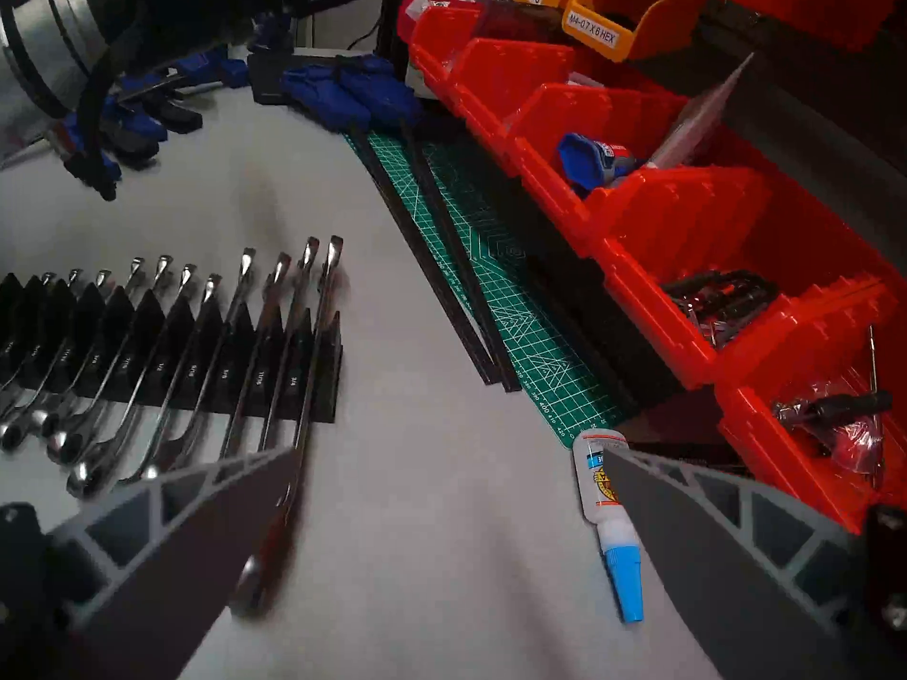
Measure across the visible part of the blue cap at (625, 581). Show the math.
Real size ~ 3.9 cm
Opposite edges: (621, 545), (630, 622)
Apparent size = sqrt((630 - 621)**2 + (622 - 545)**2) = 78 px
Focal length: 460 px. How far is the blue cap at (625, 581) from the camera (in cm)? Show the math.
Depth = focal length * real size / apparent size = 460 * 3.9 / 78 = 23.0 cm
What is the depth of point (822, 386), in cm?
22.1
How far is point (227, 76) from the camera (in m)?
0.529
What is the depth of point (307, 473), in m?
0.246
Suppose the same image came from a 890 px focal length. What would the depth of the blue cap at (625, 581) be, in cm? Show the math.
Depth = focal length * real size / apparent size = 890 * 3.9 / 78 = 44.5 cm
